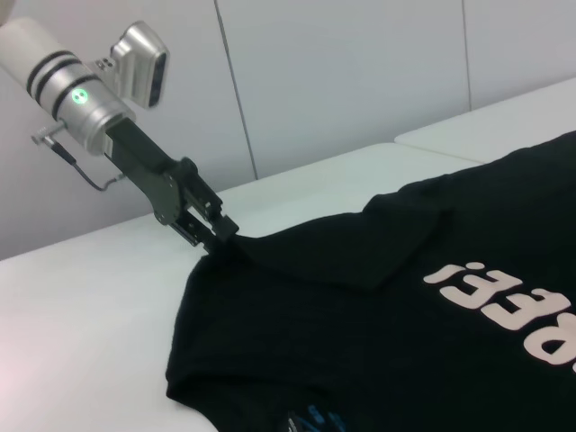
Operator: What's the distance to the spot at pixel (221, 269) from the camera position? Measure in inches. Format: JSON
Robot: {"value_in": 20.6}
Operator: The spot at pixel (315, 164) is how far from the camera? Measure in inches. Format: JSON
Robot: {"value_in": 32.1}
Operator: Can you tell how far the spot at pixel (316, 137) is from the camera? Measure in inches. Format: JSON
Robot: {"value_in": 34.4}
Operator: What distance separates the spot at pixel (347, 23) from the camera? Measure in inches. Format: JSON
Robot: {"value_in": 33.0}
